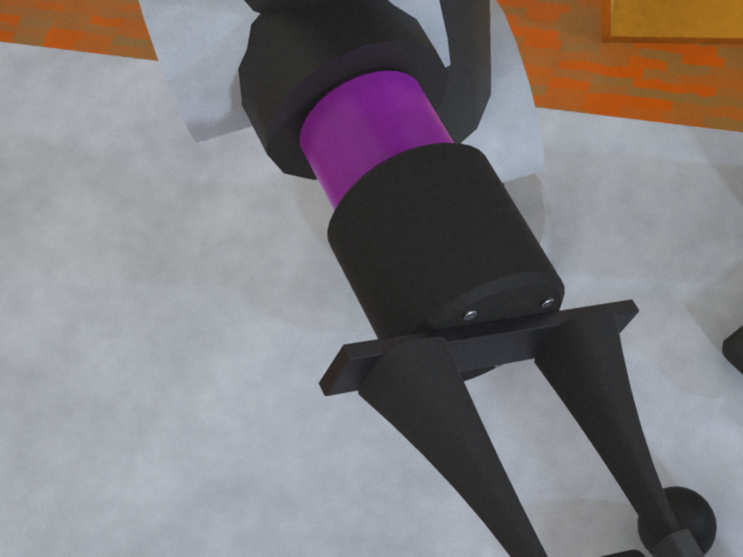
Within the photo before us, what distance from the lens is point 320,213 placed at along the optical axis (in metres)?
0.891

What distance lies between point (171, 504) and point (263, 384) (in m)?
0.094

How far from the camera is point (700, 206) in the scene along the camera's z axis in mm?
845

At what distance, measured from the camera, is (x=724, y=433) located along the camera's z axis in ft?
2.519

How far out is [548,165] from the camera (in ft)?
2.888

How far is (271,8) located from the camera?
0.488 m

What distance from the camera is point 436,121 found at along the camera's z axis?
0.483 metres

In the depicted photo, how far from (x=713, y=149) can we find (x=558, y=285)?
0.453 m

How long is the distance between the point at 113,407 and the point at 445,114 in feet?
1.073

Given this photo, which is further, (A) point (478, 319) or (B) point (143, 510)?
(B) point (143, 510)

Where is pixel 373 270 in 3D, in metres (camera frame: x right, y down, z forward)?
(0.001, -0.003, 0.450)

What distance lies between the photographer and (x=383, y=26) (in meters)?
0.482

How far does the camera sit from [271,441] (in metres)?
0.813

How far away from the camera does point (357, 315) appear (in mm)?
847

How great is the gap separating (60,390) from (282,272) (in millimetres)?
163

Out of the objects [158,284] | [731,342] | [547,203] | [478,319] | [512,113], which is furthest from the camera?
[158,284]

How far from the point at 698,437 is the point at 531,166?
0.631 ft

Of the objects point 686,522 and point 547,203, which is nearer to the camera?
point 686,522

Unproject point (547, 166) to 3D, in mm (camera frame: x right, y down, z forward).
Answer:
(117, -75, 880)

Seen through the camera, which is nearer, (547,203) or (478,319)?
(478,319)

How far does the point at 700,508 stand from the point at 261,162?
1.274ft

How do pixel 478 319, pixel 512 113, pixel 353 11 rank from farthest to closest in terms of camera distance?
pixel 512 113
pixel 353 11
pixel 478 319

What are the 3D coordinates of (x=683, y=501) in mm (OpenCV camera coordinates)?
(168, 120, 709)
